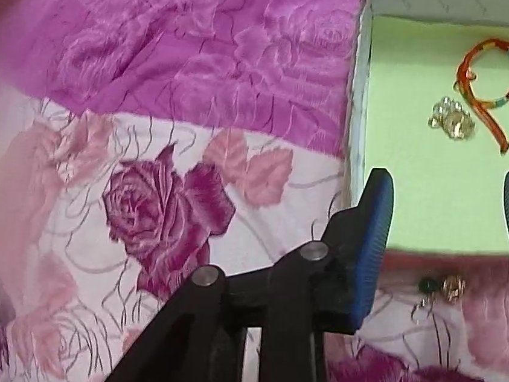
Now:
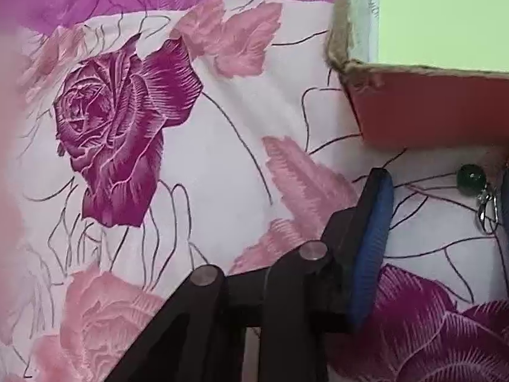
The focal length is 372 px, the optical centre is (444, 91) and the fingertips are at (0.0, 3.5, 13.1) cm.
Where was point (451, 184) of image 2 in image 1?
[409, 292]
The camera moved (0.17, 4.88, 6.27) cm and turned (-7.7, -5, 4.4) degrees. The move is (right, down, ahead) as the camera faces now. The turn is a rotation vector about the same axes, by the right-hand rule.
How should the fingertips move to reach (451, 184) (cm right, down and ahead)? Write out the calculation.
In image 1: (409, 292)
Lens distortion: too large to triangulate
Estimated depth ≈ 11.3 cm
Right of the camera = (x - centre x) · depth / focal length = (451 - 444) · 11.3 / 372 = 0.2 cm
Down from the camera = (y - centre y) · depth / focal length = (184 - 91) · 11.3 / 372 = 2.8 cm
From the fingertips = (right, down, depth) - fingertips = (0.2, 2.8, 11.3) - (0.0, 3.5, 13.1) = (0.2, -0.7, -1.8) cm
Between the fingers? maybe
